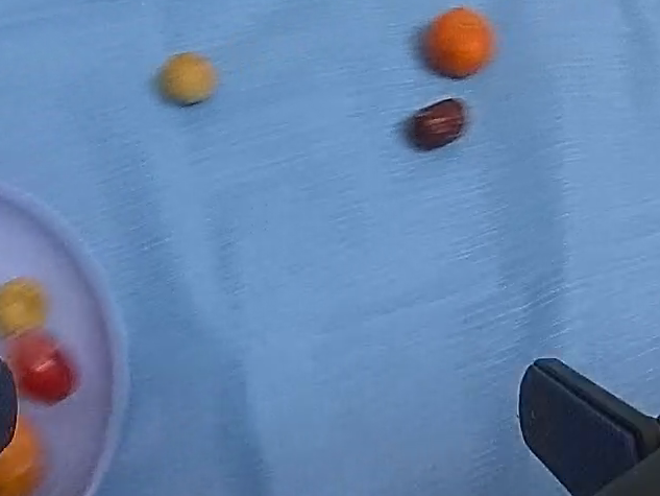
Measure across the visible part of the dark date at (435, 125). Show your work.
Physical size ≈ 3.3 cm
Edges: (407, 137), (466, 114)
Size in pixels = sqrt((466 - 407)^2 + (137 - 114)^2) = 63 px
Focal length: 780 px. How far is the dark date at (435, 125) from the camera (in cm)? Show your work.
Distance = focal length * physical size / size in pixels = 780 * 3.3 / 63 = 40.9 cm
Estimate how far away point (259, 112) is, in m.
0.403
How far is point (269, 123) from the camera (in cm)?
39.8
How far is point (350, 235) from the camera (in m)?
0.366
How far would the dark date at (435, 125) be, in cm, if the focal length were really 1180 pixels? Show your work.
Distance = focal length * physical size / size in pixels = 1180 * 3.3 / 63 = 61.8 cm
